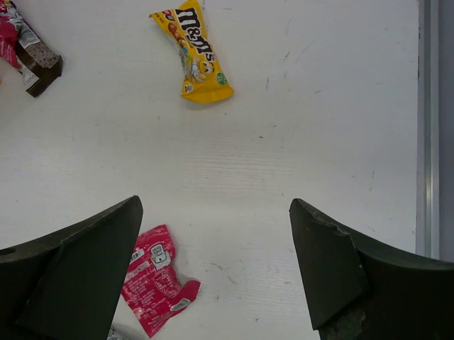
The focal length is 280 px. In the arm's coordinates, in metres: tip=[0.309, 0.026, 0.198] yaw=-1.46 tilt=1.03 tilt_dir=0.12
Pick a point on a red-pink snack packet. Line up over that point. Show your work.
Red-pink snack packet: at (153, 293)
Where the gripper would land: (224, 209)
Offset right in the picture ≈ -0.079 m
Offset up in the picture ≈ -0.094 m
Picture right, in the arm's axes = (cos(yaw), sin(yaw)) = (cos(-1.46), sin(-1.46)) = (0.111, -0.994)
Picture up, in the arm's axes = (-sin(yaw), cos(yaw)) = (0.994, 0.111)
Move = offset right * picture right + offset up * picture up = -0.079 * (0.111, -0.994) + (-0.094) * (0.994, 0.111) = (-0.102, 0.068) m
New position = tip + move = (0.309, 0.026) + (-0.102, 0.068) = (0.207, 0.094) m
Length of the move = sqrt((-0.102)^2 + 0.068^2) = 0.123 m
Lined up to begin with (within 0.02 m)? 0.123 >= 0.02, so no
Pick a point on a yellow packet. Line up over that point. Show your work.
Yellow packet: at (206, 84)
Where the gripper would land: (224, 209)
Offset right in the picture ≈ -0.022 m
Offset up in the picture ≈ 0.143 m
Picture right, in the arm's axes = (cos(yaw), sin(yaw)) = (cos(-1.46), sin(-1.46)) = (0.111, -0.994)
Picture up, in the arm's axes = (-sin(yaw), cos(yaw)) = (0.994, 0.111)
Move = offset right * picture right + offset up * picture up = -0.022 * (0.111, -0.994) + 0.143 * (0.994, 0.111) = (0.140, 0.038) m
New position = tip + move = (0.309, 0.026) + (0.140, 0.038) = (0.449, 0.064) m
Length of the move = sqrt(0.140^2 + 0.038^2) = 0.145 m
Lined up to begin with (within 0.02 m)? 0.145 >= 0.02, so no
